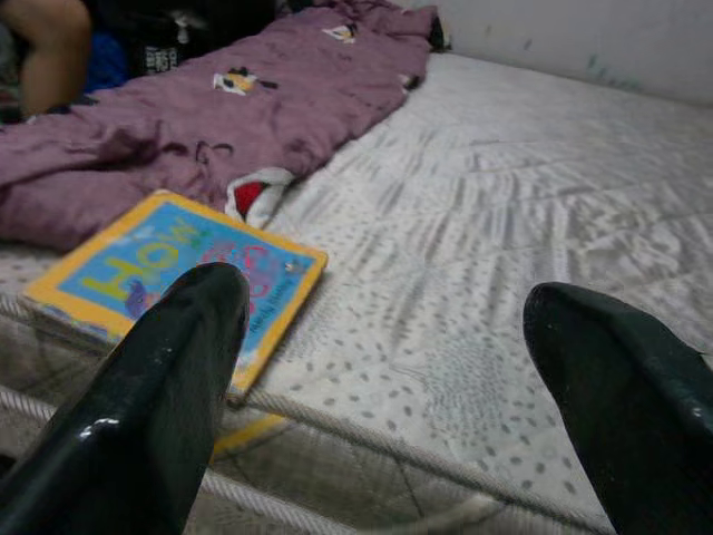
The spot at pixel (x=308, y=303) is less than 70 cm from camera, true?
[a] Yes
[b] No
a
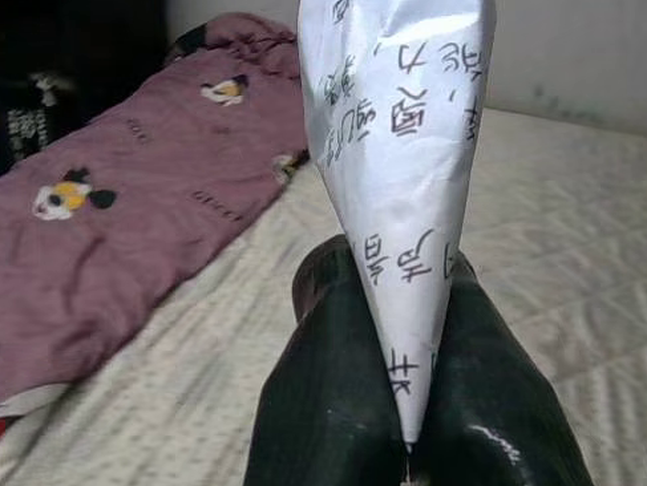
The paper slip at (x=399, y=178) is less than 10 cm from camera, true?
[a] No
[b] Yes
b
